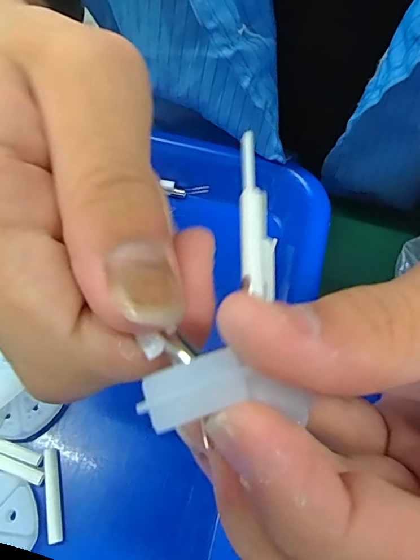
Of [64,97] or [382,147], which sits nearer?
[64,97]

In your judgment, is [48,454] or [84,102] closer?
[84,102]

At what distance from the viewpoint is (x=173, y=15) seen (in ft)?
0.601

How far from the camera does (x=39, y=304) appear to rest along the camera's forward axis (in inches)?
3.07

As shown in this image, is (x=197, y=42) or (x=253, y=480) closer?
(x=253, y=480)

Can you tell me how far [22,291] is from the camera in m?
0.079

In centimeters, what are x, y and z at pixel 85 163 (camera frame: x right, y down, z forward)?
(-2.5, -2.3, 8.6)

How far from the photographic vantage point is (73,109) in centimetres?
9.1

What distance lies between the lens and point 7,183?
0.279ft

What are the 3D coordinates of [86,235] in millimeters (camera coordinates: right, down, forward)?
(-23, -8, 82)

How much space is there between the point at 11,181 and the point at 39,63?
31 mm

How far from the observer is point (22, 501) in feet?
0.541

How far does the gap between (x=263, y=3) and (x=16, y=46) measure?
105 mm

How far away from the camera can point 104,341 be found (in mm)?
79

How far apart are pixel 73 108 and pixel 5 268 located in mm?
37

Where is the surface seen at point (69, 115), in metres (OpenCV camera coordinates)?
(-0.029, -0.034, 0.091)

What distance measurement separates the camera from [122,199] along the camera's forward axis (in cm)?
8.4

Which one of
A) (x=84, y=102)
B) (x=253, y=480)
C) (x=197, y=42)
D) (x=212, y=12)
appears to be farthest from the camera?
(x=197, y=42)

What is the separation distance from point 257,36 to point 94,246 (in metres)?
0.135

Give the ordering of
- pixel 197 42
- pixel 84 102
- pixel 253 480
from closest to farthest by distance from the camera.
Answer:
pixel 253 480, pixel 84 102, pixel 197 42

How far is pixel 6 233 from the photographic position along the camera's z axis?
8.2cm

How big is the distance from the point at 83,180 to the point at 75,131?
0.039 ft

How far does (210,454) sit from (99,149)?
0.062 meters
